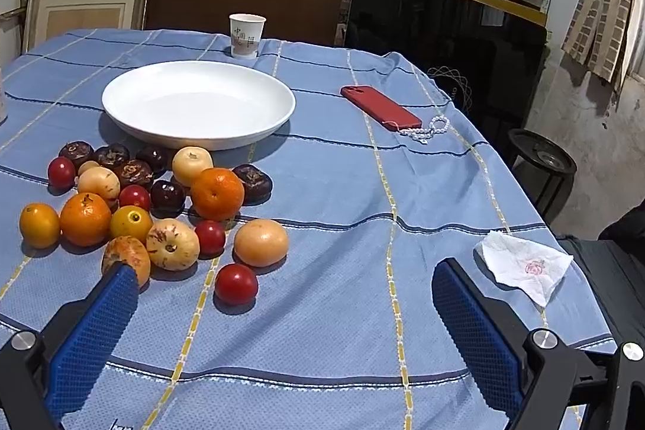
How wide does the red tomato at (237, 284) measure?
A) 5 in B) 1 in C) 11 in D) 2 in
B) 1 in

